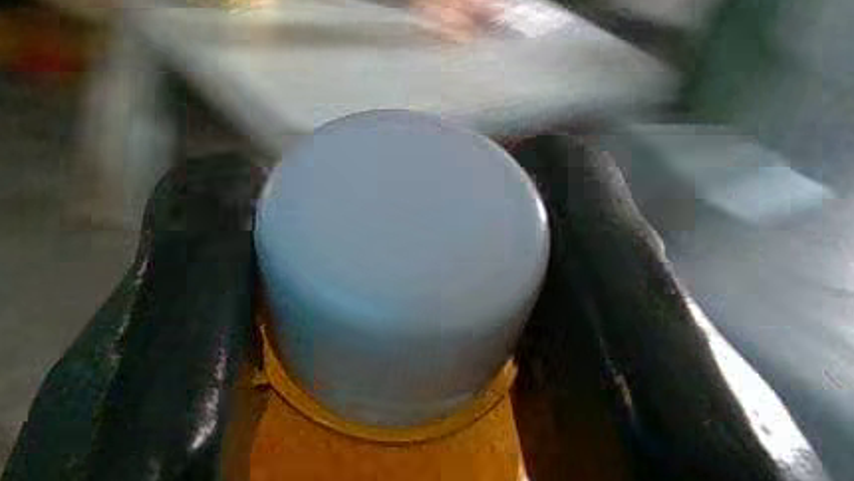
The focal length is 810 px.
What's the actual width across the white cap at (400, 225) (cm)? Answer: 2.6 centimeters
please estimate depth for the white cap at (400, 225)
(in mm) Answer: 75 millimeters
